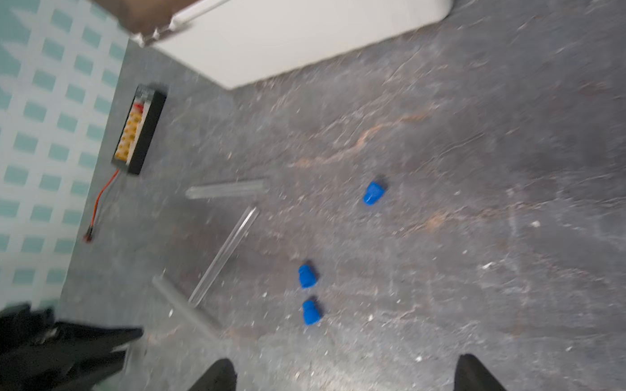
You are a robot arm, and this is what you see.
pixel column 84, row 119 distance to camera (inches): 28.1
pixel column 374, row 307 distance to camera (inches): 11.0
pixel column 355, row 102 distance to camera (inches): 13.4
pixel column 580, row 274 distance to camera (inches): 7.8
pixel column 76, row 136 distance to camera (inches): 27.7
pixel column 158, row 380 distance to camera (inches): 16.8
